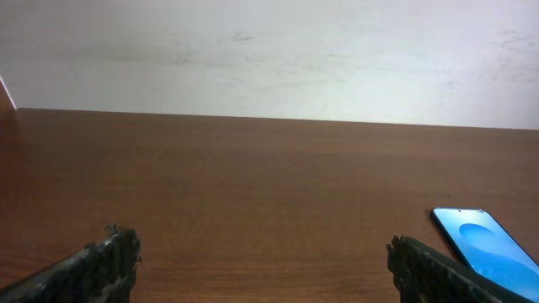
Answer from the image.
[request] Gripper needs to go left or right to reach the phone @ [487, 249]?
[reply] right
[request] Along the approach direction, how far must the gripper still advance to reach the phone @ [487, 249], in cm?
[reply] 15.8 centimetres
